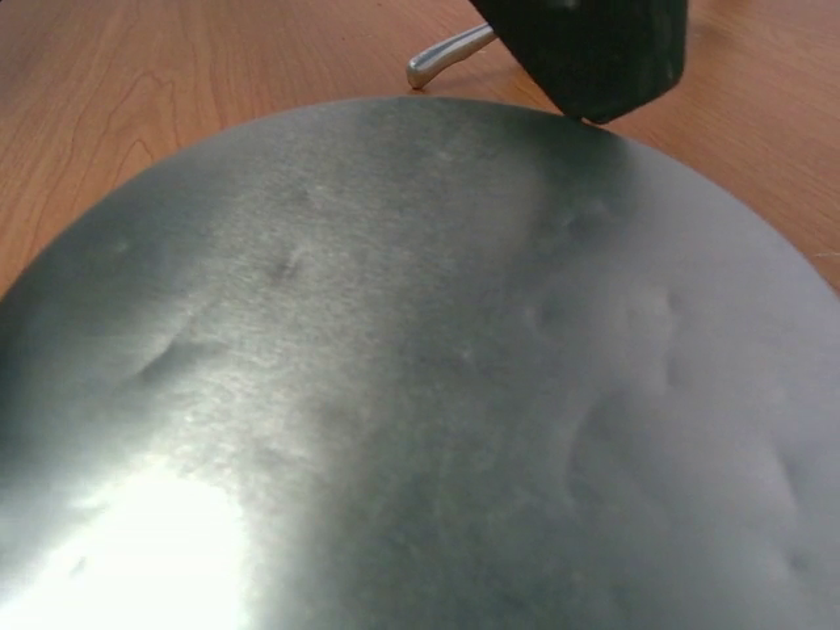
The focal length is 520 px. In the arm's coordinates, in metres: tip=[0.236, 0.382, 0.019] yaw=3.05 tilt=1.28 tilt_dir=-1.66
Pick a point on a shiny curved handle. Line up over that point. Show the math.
Shiny curved handle: at (465, 45)
Spot straight below the gripper: (427, 521)
Offset right in the image ≈ 0.019 m
Offset up in the image ≈ 0.235 m
Image right, in the arm's axes = (cos(yaw), sin(yaw)) = (cos(3.05), sin(3.05)) = (-0.996, 0.091)
Image up, in the arm's axes = (-sin(yaw), cos(yaw)) = (-0.091, -0.996)
Move = offset right × image right + offset up × image up = 0.019 × (-0.996, 0.091) + 0.235 × (-0.091, -0.996) = (-0.040, -0.232) m
Goal = tip + move = (0.236, 0.382) + (-0.040, -0.232) = (0.196, 0.150) m
Length of the move = √((-0.040)² + (-0.232)²) = 0.235 m
Lined up already (within 0.02 m)? 0.235 ≥ 0.02, so no
